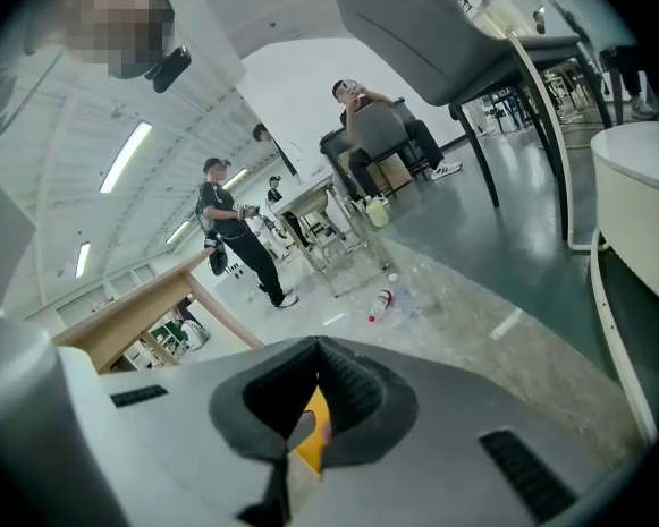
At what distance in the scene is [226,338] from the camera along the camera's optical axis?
1.82m

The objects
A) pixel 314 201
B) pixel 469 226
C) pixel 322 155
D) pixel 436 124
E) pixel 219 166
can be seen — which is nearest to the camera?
pixel 469 226

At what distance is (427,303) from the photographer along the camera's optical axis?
2.471 ft

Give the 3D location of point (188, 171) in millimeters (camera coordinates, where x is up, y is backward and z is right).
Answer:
(1934, -2669, -2955)

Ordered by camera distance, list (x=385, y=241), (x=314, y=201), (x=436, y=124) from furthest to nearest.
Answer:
(x=436, y=124) > (x=314, y=201) > (x=385, y=241)

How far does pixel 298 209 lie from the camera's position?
3.620 feet

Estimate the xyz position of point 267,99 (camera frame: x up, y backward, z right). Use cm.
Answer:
(204.5, -152.5, -74.3)

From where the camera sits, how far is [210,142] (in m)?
2.38

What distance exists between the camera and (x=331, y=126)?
1.99 m

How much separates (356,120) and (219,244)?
63.34 inches

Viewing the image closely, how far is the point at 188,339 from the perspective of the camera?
1.91 m

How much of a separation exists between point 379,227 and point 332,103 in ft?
7.33

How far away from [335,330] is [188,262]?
2.650 feet

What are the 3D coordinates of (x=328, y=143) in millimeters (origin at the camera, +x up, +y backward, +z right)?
(1494, -1860, 5)

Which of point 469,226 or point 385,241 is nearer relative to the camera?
point 469,226

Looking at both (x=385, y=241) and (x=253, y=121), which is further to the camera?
(x=253, y=121)

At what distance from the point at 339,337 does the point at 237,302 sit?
81.21 inches

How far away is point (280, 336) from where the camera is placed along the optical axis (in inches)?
47.98

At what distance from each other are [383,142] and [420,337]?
146.0cm

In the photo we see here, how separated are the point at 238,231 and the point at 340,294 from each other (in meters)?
1.05

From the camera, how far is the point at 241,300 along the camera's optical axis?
2457mm

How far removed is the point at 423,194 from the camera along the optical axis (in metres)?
1.13

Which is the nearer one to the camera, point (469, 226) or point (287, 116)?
point (469, 226)
